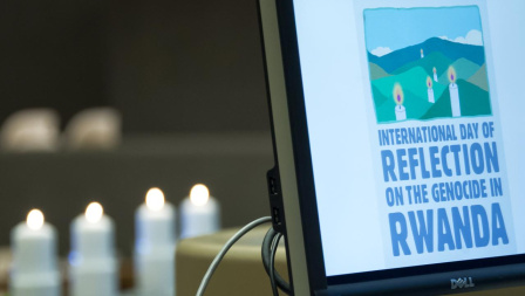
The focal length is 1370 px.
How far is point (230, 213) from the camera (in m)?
3.281
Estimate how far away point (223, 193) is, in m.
3.250
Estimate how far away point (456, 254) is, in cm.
124.4
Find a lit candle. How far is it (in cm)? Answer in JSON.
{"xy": [199, 213], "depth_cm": 241.2}
